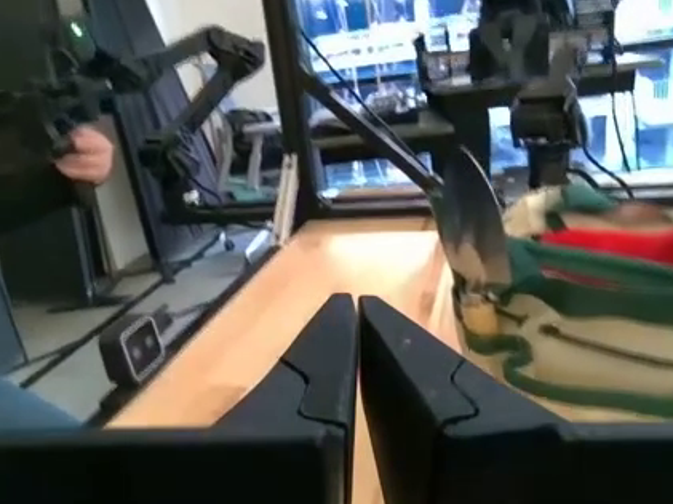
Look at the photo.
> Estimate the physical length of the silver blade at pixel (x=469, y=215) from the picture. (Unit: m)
0.071
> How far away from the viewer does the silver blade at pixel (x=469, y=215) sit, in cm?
27.2
